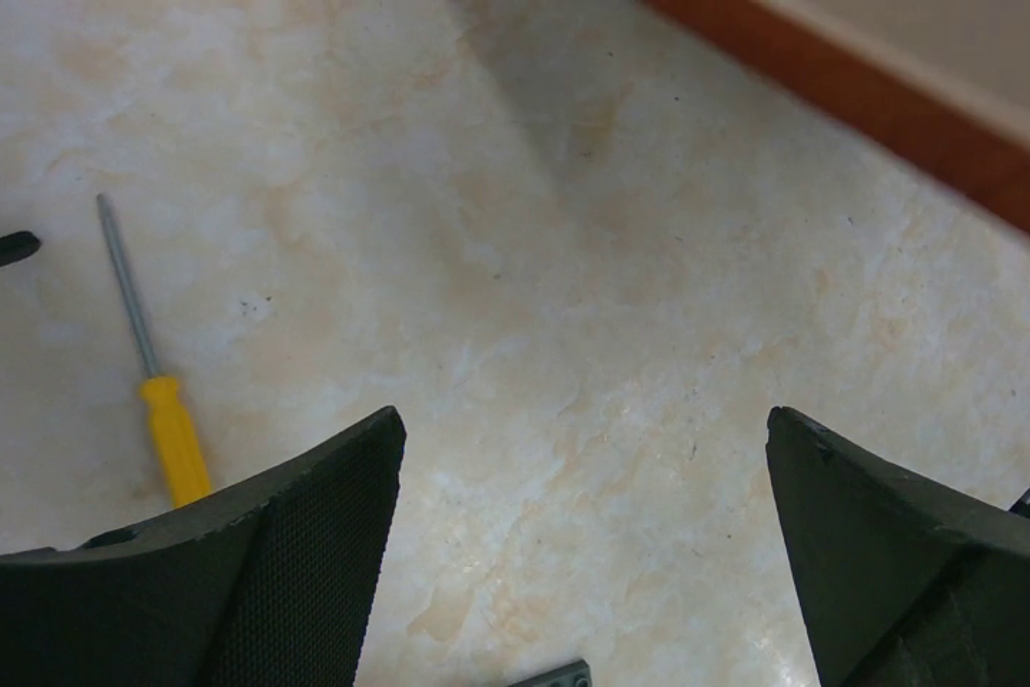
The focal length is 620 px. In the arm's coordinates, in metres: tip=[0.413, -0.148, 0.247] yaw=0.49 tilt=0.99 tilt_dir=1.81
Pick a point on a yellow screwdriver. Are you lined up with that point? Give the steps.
Yellow screwdriver: at (170, 430)
Spot straight below the gripper: (449, 404)
Error right in the image ≈ -0.136 m
Error up in the image ≈ -0.011 m
Image right, in the arm's axes = (cos(yaw), sin(yaw)) = (cos(0.49), sin(0.49)) = (0.882, 0.471)
Image up, in the arm's axes = (-sin(yaw), cos(yaw)) = (-0.471, 0.882)
Move = error right · image right + error up · image up = -0.136 · (0.882, 0.471) + (-0.011) · (-0.471, 0.882) = (-0.115, -0.074) m
Goal = tip + move = (0.413, -0.148) + (-0.115, -0.074) = (0.298, -0.222) m
Length of the move = √((-0.115)² + (-0.074)²) = 0.137 m
Lined up (within 0.02 m)? 0.137 ≥ 0.02, so no
